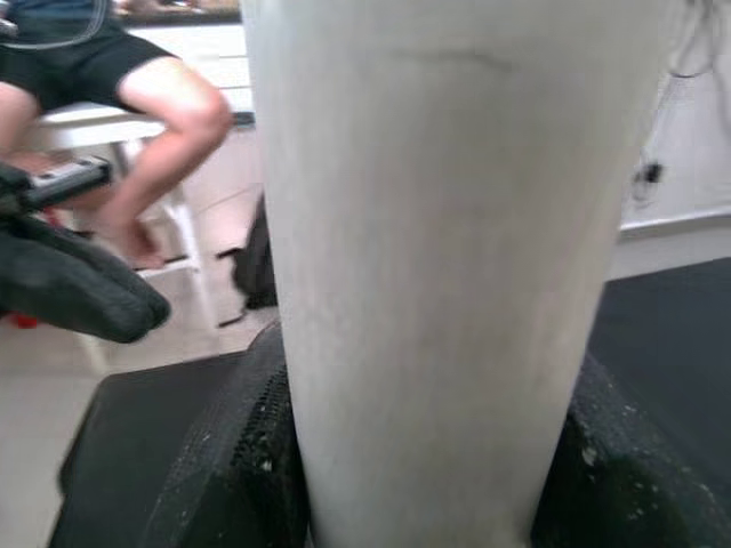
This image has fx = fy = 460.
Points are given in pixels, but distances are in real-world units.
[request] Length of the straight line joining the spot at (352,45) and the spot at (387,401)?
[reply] 0.038 m
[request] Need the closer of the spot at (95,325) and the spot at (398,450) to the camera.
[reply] The spot at (398,450) is closest.
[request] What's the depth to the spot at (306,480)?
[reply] The camera is 0.065 m from the spot at (306,480).
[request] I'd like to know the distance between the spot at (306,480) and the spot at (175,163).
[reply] ~1.012 m
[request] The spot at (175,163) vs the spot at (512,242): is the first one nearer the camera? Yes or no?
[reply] No.
